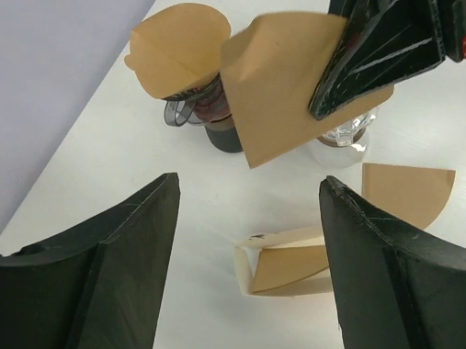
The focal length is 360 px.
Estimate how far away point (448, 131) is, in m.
0.50
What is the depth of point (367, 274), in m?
0.09
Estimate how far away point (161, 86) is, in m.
0.37
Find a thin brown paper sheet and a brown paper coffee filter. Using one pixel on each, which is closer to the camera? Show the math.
Thin brown paper sheet: at (291, 267), depth ~ 42.0 cm
Brown paper coffee filter: at (173, 58), depth ~ 37.3 cm
Depths: 37.3 < 42.0
Closer: brown paper coffee filter
